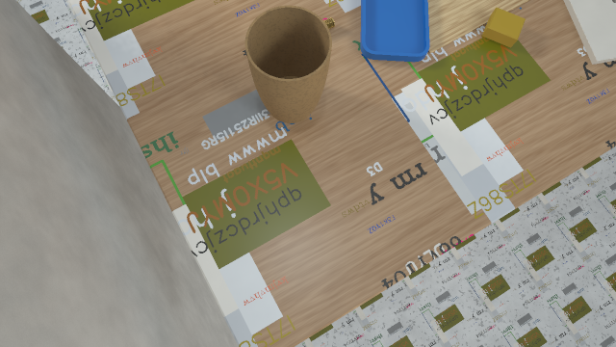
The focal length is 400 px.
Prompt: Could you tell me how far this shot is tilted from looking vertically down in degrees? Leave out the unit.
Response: 16

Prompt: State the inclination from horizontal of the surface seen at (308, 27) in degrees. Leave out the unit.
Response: 89

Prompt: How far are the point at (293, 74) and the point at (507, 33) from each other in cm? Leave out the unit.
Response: 25.7

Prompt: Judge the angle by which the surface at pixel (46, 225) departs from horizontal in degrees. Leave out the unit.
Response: 90

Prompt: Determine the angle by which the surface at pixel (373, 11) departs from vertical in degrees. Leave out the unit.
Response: 90

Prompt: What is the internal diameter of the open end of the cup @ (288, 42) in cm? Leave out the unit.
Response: 7.2

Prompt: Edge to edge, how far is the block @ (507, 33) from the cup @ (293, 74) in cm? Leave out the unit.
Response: 21.3

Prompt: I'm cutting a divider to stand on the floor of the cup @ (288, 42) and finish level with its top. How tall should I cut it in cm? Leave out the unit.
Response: 10.8

